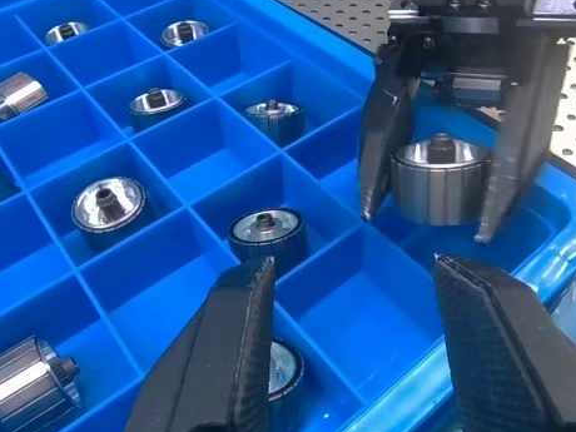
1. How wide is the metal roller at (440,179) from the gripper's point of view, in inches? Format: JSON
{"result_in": 1.3}
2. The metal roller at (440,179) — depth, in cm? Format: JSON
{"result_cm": 16.3}
